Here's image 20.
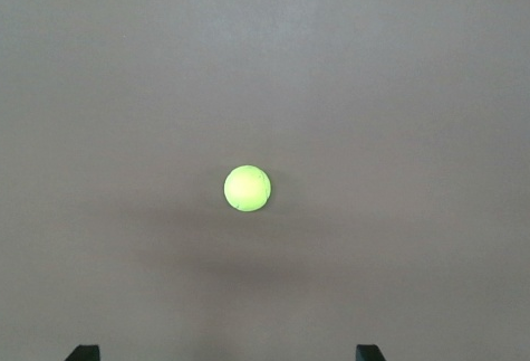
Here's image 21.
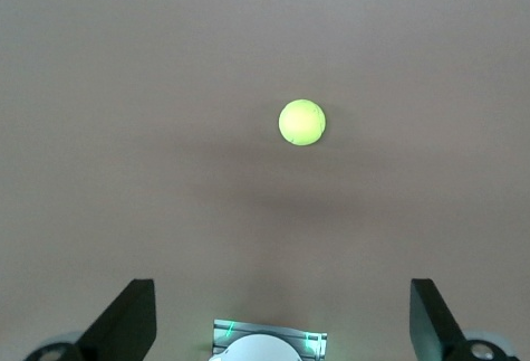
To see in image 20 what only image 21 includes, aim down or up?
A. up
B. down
B
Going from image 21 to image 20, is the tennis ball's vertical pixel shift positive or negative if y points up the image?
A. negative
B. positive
A
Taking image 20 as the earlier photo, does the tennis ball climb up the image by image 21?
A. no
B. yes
B
